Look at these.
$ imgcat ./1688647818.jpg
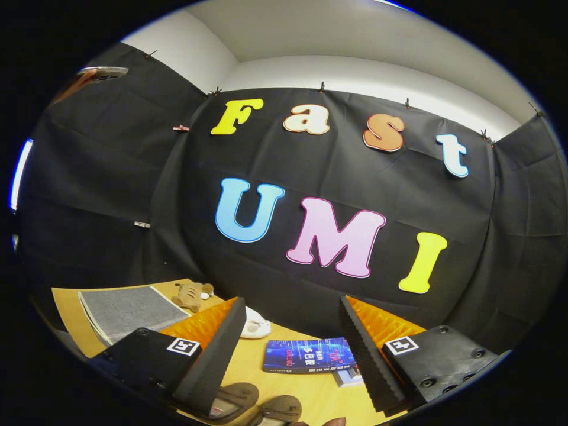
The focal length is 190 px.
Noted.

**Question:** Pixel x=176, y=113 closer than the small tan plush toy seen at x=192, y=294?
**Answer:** No

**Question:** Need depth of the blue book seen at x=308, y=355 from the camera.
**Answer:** 42.2 centimeters or so.

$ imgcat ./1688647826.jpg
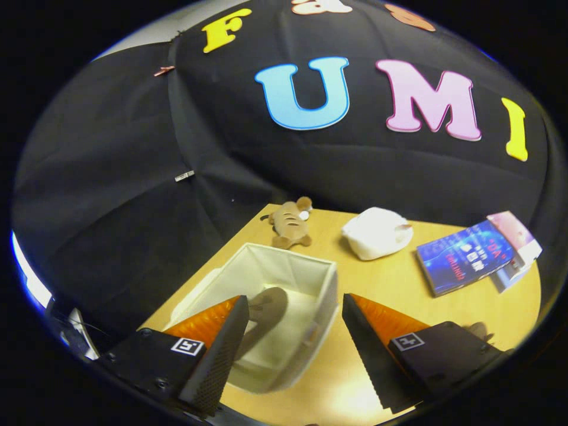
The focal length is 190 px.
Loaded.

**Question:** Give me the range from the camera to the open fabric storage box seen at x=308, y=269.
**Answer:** About 33.7 centimeters.

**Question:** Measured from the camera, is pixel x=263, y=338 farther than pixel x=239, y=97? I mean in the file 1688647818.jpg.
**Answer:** No

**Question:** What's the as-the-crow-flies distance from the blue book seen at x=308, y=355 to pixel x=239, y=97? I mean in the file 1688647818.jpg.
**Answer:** I get 160.8 centimeters.

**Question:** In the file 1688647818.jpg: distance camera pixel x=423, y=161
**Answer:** Depth: 68.7 centimeters.

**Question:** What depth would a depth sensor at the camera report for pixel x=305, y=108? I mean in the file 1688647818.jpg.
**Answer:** Looks like 90.7 centimeters.

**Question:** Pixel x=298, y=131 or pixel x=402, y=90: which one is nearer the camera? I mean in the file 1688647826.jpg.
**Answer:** Pixel x=402, y=90 is nearer the lens.

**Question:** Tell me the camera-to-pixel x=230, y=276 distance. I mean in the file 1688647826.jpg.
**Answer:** About 34.6 centimeters.

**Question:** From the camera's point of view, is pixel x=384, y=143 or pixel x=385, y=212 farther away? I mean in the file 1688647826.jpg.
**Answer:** The more distant is pixel x=384, y=143.

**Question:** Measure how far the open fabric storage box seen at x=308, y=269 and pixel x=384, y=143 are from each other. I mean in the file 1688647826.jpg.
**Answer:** Around 52.0 centimeters, point to point.

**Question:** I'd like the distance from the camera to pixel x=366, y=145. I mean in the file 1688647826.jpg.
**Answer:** 57.3 centimeters from the camera.

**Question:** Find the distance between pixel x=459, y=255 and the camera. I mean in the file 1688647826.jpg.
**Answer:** It's roughly 32.0 centimeters from the lens.

